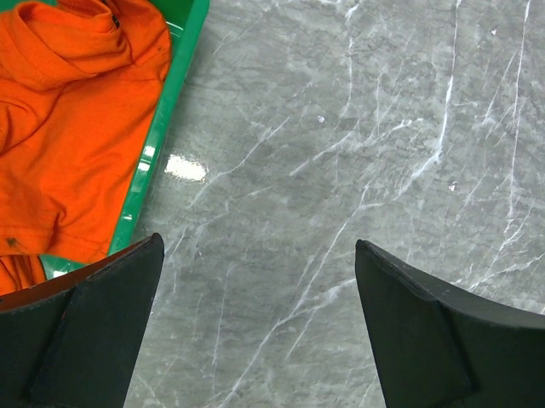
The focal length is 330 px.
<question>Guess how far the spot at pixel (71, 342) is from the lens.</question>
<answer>Roughly 82mm from the viewpoint.</answer>
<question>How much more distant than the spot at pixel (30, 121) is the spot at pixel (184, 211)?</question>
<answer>Around 57mm deeper.</answer>
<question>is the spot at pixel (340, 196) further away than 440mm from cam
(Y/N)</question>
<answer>N</answer>
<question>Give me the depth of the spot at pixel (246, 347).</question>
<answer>Looks like 324mm.</answer>
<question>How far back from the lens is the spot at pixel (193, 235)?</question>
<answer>Roughly 309mm from the viewpoint.</answer>
